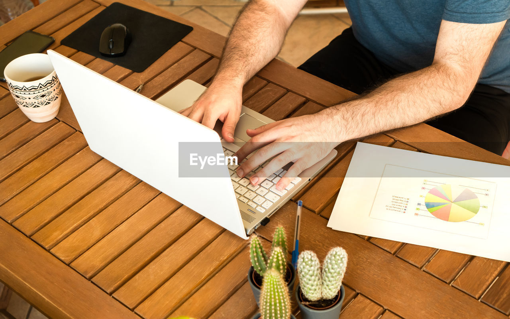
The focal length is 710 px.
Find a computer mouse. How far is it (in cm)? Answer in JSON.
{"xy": [114, 40], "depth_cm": 129.8}
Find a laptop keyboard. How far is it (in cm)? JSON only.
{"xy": [260, 191], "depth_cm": 104.5}
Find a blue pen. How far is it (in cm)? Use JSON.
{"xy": [297, 235], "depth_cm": 96.6}
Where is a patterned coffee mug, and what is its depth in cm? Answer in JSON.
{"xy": [34, 86], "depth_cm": 112.3}
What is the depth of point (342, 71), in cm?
147.1
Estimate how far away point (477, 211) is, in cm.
100.7
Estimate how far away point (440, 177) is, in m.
1.053
